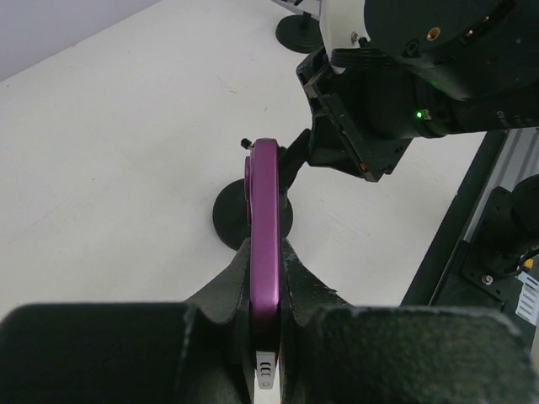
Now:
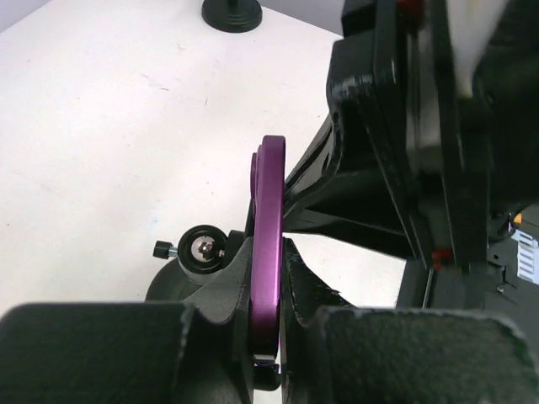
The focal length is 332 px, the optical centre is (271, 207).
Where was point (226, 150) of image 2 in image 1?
hidden
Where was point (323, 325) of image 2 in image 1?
on the gripper
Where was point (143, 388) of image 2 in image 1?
on the gripper
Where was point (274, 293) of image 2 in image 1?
moved
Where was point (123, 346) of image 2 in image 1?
on the gripper
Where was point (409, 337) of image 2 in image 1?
on the gripper
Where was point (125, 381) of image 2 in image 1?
on the gripper
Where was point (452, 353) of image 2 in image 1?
on the gripper
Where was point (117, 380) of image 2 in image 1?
on the gripper
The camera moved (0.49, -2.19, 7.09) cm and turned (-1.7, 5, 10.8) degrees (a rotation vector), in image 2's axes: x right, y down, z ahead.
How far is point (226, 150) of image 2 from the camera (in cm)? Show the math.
In image 1: hidden, so can't triangulate
Depth by eye ≈ 44.0 cm
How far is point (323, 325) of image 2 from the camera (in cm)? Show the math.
In image 1: it moves with the camera, so can't triangulate
Depth by eye ≈ 3.4 cm
